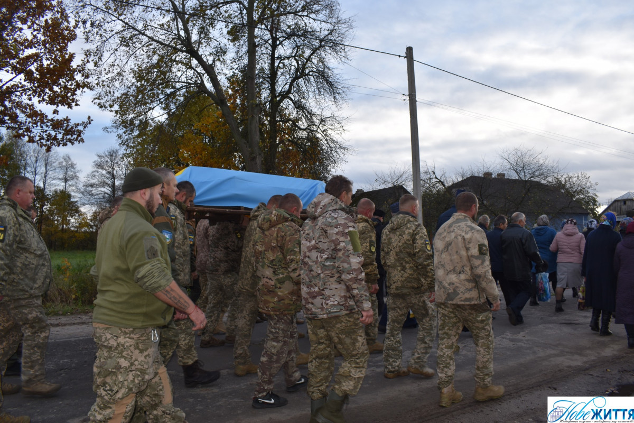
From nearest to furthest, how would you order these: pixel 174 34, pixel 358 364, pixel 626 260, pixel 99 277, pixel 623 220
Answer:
pixel 99 277 → pixel 358 364 → pixel 626 260 → pixel 623 220 → pixel 174 34

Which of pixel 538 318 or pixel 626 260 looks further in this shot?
pixel 538 318

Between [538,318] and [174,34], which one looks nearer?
[538,318]

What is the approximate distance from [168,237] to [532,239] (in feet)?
21.2

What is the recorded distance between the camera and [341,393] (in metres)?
3.66

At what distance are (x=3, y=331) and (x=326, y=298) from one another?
3.18 metres

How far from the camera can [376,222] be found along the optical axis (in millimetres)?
7141

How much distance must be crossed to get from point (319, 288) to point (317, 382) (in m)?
0.82

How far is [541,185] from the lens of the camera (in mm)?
26891

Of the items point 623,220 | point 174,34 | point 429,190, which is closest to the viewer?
point 623,220

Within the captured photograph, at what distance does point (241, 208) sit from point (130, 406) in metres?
4.68

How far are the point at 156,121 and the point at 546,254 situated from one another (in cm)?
1460

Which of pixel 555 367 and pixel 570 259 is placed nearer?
pixel 555 367

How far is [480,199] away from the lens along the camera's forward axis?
2616 centimetres

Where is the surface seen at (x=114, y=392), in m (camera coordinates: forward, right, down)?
(2.69, -1.22, 1.09)

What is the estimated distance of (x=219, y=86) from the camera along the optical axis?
18.2m

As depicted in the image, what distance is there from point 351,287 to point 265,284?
3.93 feet

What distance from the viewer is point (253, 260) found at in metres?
5.36

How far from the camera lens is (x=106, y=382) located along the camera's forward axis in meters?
2.70

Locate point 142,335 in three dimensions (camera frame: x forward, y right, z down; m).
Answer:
(2.77, -1.09, 0.77)

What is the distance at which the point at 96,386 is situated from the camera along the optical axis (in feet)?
8.93

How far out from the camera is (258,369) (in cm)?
428

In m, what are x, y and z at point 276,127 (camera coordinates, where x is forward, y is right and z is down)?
(20.56, -1.89, -3.89)
